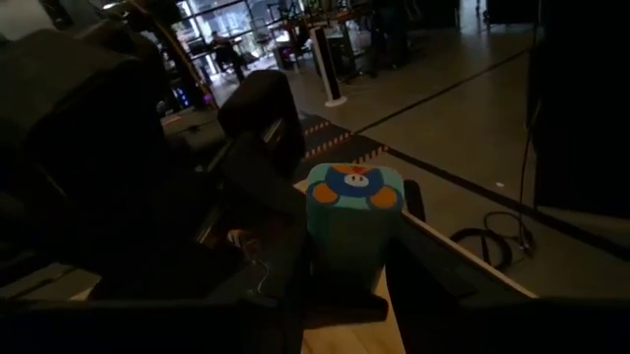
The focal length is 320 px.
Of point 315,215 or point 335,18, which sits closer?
point 315,215

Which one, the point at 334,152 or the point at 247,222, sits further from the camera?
the point at 334,152

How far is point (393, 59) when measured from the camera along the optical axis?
4.62m

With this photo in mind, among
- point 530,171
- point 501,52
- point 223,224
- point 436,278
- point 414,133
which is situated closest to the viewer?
point 436,278

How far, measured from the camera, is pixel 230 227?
14.6cm

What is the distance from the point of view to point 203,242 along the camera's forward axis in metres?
0.14

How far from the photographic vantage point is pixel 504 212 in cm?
170.1

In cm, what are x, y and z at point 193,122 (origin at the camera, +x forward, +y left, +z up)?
(107.9, 41.7, 19.0)

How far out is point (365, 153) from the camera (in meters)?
2.74

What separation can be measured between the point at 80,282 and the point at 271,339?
2.73 m

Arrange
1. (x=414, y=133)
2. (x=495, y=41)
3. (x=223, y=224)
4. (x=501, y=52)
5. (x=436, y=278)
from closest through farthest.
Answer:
(x=436, y=278)
(x=223, y=224)
(x=414, y=133)
(x=501, y=52)
(x=495, y=41)

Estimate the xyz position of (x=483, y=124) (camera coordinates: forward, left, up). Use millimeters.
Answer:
(2581, -1341, 439)

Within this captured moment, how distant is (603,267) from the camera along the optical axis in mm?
1293

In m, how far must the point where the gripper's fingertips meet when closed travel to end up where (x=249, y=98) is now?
0.09

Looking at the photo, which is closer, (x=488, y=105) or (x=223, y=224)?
(x=223, y=224)

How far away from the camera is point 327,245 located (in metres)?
0.09

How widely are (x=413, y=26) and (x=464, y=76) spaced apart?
188.9cm

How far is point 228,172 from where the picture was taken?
13.1 cm

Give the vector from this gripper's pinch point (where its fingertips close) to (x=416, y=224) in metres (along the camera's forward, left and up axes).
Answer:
(0.460, -0.165, -0.063)

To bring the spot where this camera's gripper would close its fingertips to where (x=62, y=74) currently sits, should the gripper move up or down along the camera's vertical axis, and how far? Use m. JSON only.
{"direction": "up", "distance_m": 0.051}

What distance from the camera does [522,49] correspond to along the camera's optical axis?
3871 mm

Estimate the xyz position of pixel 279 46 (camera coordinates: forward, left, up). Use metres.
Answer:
(4.901, 0.586, 2.019)

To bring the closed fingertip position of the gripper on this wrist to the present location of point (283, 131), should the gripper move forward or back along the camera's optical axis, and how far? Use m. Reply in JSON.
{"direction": "forward", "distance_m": 0.075}

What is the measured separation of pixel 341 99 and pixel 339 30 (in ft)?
3.79

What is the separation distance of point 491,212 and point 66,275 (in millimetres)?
2845

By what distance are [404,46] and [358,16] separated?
0.77m

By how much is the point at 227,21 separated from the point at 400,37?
7.958 ft
